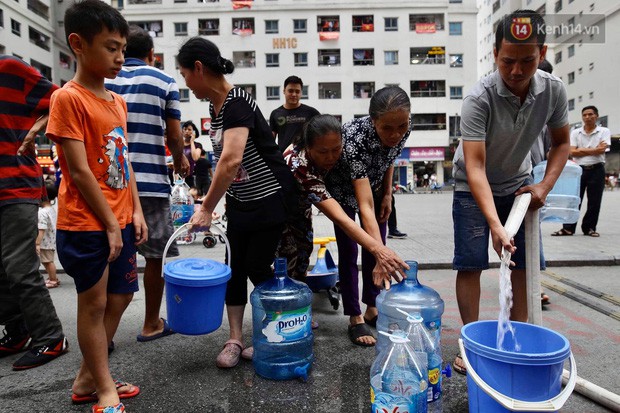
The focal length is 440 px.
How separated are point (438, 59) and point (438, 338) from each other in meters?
38.9

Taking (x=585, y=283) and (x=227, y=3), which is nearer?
(x=585, y=283)

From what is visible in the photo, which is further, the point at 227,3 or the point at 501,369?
the point at 227,3

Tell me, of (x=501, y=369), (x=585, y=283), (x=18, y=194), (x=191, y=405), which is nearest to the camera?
(x=501, y=369)

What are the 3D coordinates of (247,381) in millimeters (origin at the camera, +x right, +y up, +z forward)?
(-356, -996, 2525)

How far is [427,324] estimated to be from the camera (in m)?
2.28

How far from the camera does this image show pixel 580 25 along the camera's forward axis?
480 centimetres

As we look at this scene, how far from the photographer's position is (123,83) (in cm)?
297

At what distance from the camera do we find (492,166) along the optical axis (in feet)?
8.95

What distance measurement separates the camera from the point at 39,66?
37562 millimetres

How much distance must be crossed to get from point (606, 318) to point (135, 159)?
12.2ft

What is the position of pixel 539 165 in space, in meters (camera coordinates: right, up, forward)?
(1.97, 0.35, 3.80)

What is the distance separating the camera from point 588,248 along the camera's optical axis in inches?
242

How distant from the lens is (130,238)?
2.36 meters

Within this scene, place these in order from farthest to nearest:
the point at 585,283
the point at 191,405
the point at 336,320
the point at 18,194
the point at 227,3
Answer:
the point at 227,3, the point at 585,283, the point at 336,320, the point at 18,194, the point at 191,405

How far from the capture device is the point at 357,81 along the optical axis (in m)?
37.6

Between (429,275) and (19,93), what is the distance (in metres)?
4.24

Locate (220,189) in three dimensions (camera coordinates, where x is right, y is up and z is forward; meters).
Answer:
(-0.50, 0.10, 2.50)

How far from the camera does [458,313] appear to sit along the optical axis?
12.3 feet

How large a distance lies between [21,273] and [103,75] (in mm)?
1445

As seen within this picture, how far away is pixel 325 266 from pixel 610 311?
236 centimetres

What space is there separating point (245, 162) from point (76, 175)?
0.96 m

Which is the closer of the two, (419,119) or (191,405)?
(191,405)
